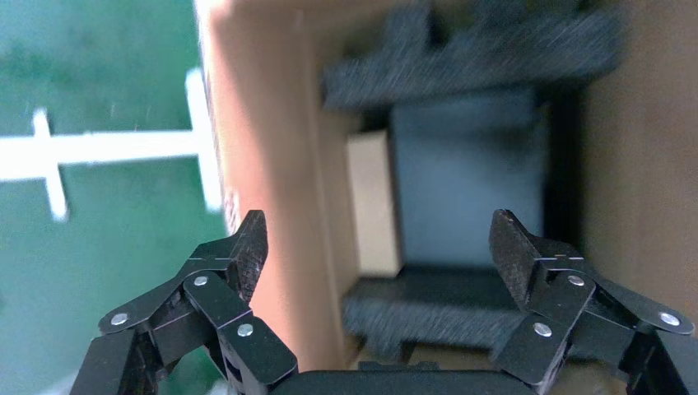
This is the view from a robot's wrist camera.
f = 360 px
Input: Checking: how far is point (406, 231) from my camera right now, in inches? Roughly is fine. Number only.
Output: 20
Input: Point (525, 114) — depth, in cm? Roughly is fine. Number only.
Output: 42
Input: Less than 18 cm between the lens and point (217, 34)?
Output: No.
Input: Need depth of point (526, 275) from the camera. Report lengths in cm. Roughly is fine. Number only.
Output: 13
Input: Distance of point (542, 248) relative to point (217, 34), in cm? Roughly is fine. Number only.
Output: 26
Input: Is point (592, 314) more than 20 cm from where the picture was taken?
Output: No.
